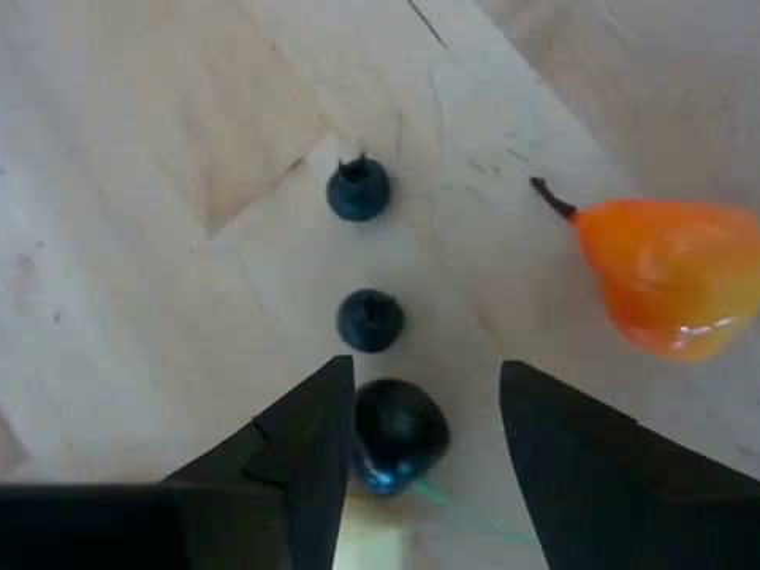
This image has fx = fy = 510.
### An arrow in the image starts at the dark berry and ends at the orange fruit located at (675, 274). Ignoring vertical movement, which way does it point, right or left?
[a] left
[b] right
b

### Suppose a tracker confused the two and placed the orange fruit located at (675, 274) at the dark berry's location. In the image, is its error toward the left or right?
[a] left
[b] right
a

